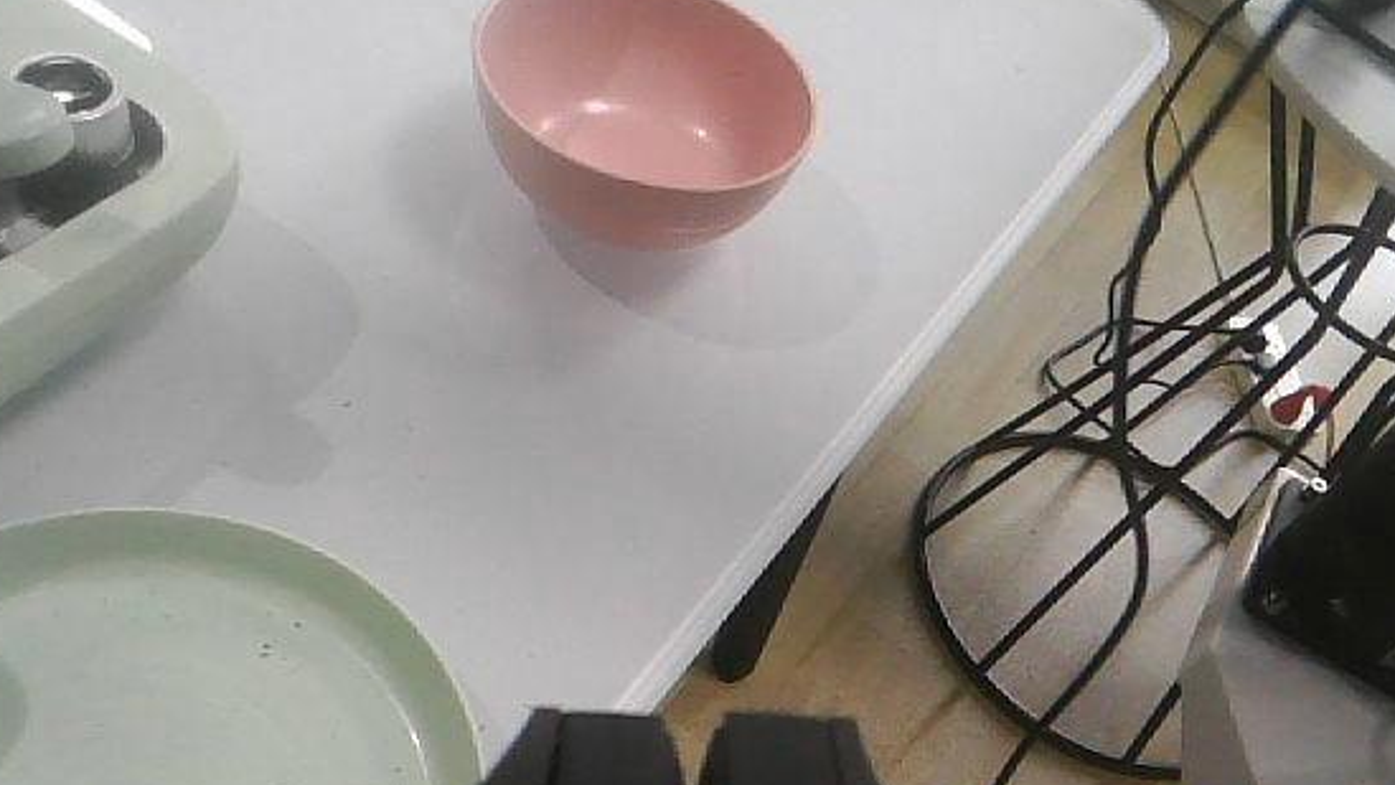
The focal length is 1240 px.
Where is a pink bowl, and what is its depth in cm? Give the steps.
Pixel: (646, 107)
Edge pixels: (481, 109), (811, 109)
Span in pixels = 811 - 481 = 330 px
Real span ≈ 13.1 cm
Distance = focal length × real span / span in pixels = 1240 × 13.1 / 330 = 49.2 cm
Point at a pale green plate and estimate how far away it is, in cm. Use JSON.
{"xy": [171, 735], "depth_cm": 33.8}
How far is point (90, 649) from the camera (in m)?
0.347
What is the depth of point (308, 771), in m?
0.341
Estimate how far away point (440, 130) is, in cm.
52.1
